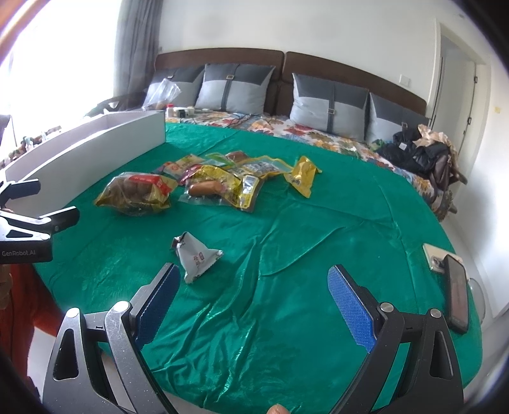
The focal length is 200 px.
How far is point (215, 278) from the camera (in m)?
0.20
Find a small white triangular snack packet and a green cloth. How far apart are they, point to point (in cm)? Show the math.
Small white triangular snack packet: pixel (196, 260), depth ≈ 19.5 cm
Green cloth: pixel (286, 255), depth ≈ 24.3 cm
Offset across the image ≈ 10.3 cm
Depth offset = 24.3 − 19.5 = 4.8 cm
Distance = √(offset across the image² + depth offset²) = √(10.3² + 4.8²) = 11.4 cm
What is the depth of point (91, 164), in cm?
30.1
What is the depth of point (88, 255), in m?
0.19
